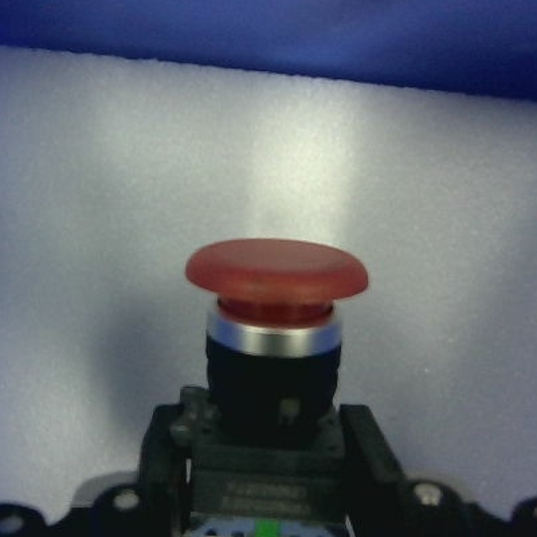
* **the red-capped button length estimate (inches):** 1.5
